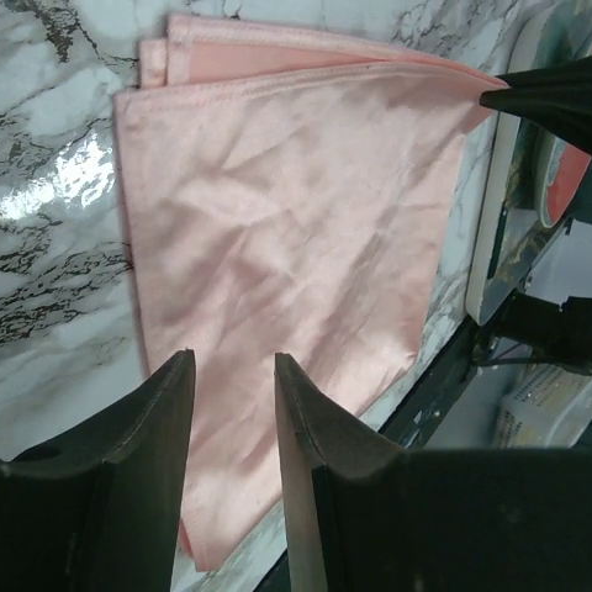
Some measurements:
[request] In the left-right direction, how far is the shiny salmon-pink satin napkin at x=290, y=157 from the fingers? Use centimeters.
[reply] right: 2.3 centimeters
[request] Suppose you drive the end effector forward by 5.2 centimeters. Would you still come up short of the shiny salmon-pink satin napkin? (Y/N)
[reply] Y
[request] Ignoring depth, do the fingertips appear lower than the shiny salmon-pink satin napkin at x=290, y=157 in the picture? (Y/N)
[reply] Y
